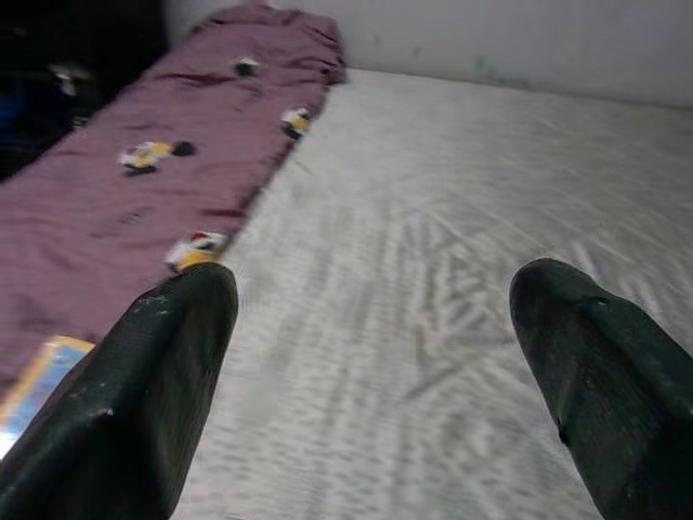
farther from camera: the point at (391, 128) or the point at (279, 183)?
[1] the point at (391, 128) [2] the point at (279, 183)
[1]
Distance from camera: which is greater, the point at (373, 472) or the point at (290, 140)?
[1] the point at (373, 472) [2] the point at (290, 140)
[2]
How far does the camera sit from the point at (650, 140)?
[1] 87.5 in [2] 41.2 in
[2]
Would the point at (397, 447) be more than 10 in from the camera in this shot?
[1] Yes [2] No
[1]
distance camera the point at (205, 251)
[1] 8.2 in [2] 14.2 in [3] 42.6 in [4] 24.6 in
[4]
What's the length of the vector from the point at (397, 447) to the point at (373, 472)?
[1] 2.4 in [2] 1.4 in [3] 4.1 in
[2]
